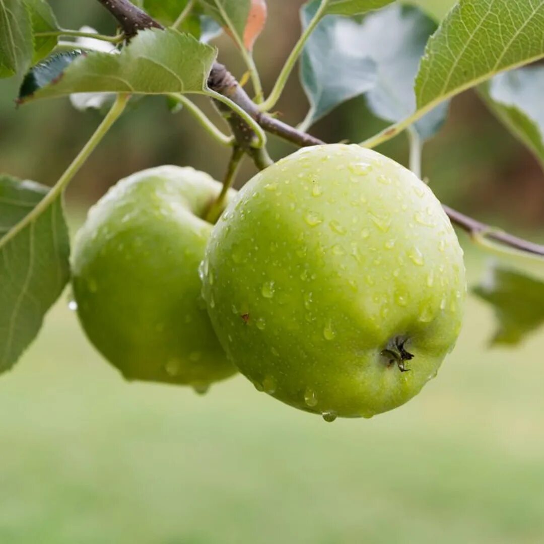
What is the direct line distance between the green leaf at (129, 68) and the apple calyx at (398, 353)? Roughly is fine.
Around 4in
How wide is the green apple at (337, 281) where the fingers would close on it? Roughly is fine.
Around 3in
Measure the straight-line distance from the green apple at (337, 281) to the apple stem at (226, 186). Roughly is fine.
Around 4in
